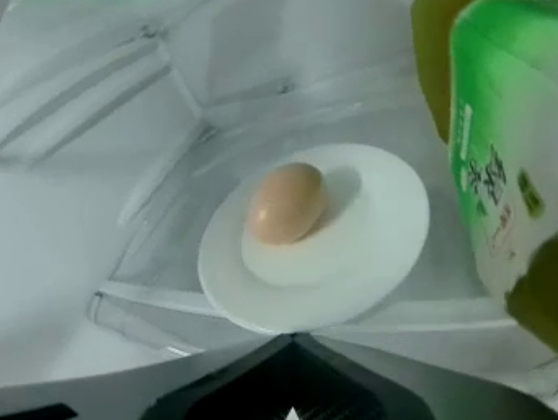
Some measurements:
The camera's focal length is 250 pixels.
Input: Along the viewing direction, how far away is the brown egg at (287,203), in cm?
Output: 13.8cm
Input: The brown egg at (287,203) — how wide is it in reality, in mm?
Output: 44mm
